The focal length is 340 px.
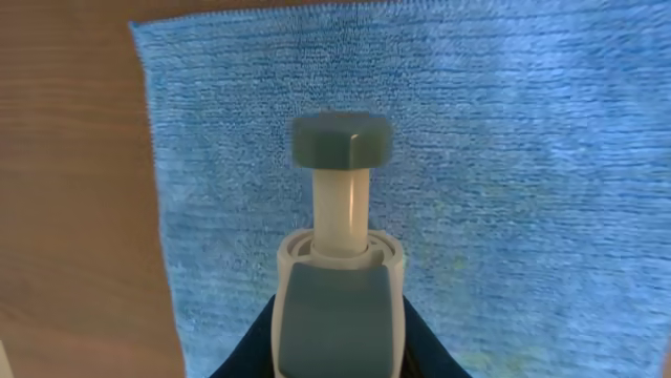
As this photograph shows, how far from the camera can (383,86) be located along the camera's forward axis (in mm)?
167

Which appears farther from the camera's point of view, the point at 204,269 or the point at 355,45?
the point at 204,269

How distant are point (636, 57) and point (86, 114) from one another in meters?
0.29

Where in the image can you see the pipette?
(338, 274)

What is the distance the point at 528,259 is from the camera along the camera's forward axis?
17.2 centimetres

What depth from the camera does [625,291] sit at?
0.542ft

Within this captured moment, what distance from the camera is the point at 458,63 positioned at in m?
0.16

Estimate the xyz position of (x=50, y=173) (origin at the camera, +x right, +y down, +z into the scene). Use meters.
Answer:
(-0.193, -0.012, 0.234)

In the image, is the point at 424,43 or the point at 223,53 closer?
the point at 424,43

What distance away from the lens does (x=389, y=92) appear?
16.7 centimetres

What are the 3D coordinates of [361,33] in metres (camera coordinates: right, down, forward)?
(0.016, -0.076, 0.163)

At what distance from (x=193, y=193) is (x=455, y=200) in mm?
152

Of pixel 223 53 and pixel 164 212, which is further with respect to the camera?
pixel 164 212

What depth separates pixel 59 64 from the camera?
8.28 inches

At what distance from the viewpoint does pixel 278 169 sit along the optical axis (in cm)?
19.2

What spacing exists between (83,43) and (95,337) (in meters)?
0.22

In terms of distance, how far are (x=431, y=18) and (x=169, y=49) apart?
0.460 ft

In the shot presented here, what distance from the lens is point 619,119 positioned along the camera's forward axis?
0.15 metres
